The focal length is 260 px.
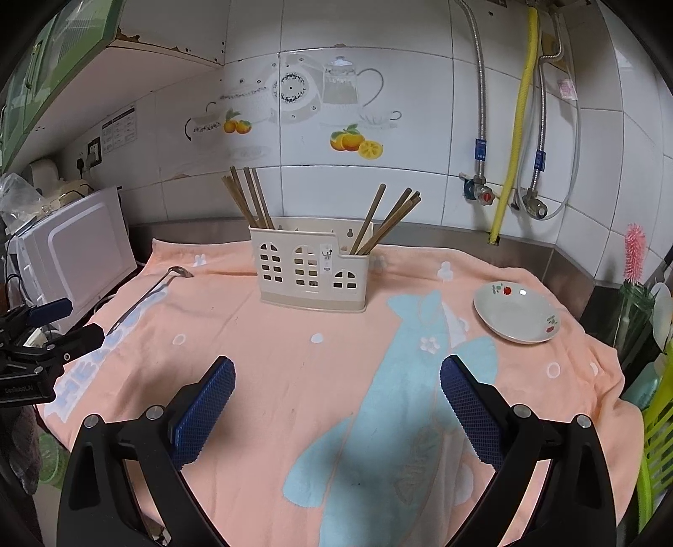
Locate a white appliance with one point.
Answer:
[72, 256]

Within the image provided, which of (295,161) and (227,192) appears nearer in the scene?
(295,161)

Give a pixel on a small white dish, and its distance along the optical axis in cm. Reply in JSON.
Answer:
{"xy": [517, 317], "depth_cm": 40.1}

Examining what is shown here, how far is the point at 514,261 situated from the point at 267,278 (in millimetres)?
520

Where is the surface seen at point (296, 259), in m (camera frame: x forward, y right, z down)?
(0.400, -0.061, -0.041)

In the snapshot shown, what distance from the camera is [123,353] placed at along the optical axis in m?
0.322

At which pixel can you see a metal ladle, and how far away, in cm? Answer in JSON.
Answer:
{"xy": [147, 295], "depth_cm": 43.9}

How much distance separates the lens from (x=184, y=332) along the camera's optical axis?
0.382 meters

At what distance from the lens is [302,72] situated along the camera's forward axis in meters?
0.362

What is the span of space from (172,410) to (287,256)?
0.348 meters

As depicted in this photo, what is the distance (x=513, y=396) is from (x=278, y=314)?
392 millimetres

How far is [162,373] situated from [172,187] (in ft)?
1.474

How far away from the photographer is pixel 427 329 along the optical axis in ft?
1.328

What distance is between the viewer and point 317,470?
0.711ft

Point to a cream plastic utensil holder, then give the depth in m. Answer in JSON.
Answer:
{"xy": [313, 269], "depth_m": 0.405}

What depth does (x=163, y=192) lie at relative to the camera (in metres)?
0.520

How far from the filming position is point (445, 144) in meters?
0.407

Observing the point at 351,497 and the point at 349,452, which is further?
the point at 349,452

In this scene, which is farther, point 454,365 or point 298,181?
point 298,181

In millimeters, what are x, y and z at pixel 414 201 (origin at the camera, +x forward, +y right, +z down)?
(308, 100, -108)

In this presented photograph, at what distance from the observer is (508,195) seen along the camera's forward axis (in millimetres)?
419
